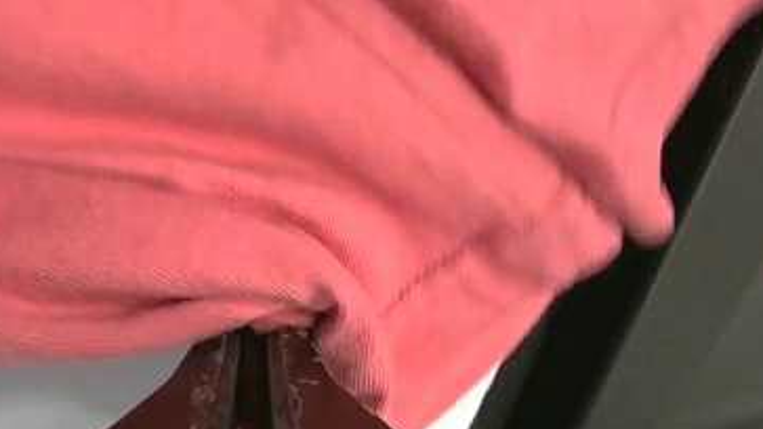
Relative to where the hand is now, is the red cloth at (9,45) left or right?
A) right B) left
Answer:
B) left
